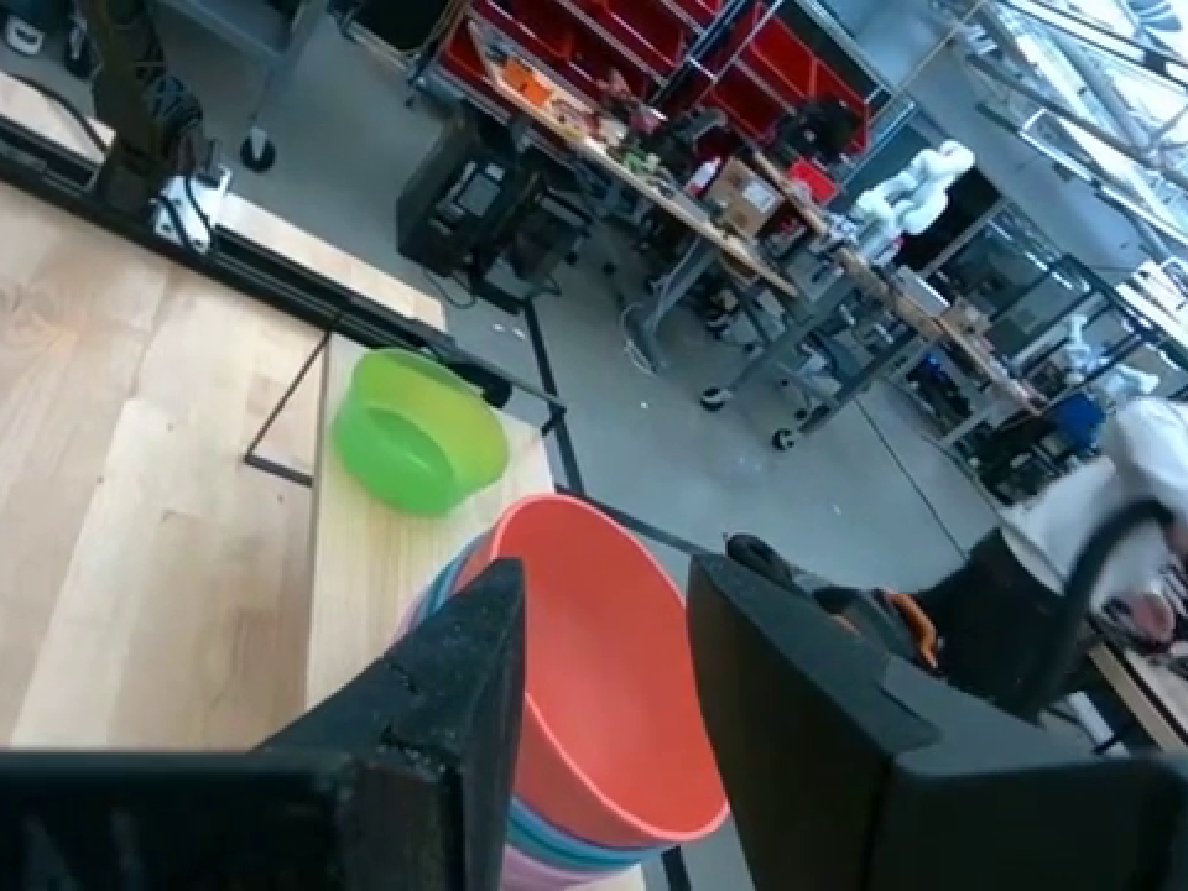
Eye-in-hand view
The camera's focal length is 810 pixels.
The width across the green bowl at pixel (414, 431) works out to 10.5 cm.
